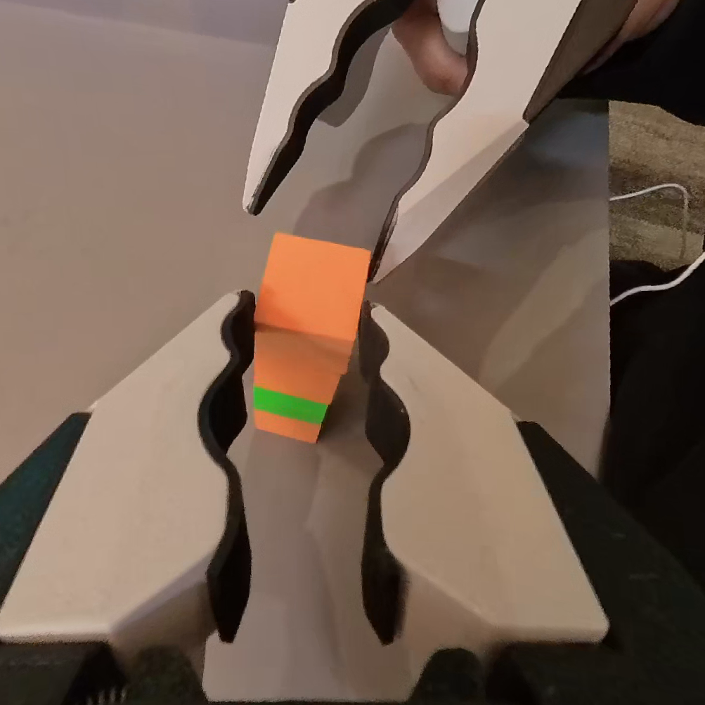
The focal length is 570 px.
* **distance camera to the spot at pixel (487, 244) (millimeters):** 283
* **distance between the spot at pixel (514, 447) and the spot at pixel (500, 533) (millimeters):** 18
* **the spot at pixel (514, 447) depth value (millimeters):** 91
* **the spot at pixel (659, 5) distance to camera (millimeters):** 241
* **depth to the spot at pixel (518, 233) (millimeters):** 289
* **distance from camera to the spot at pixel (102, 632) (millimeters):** 60
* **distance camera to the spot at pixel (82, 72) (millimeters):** 289
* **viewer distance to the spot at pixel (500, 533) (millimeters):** 76
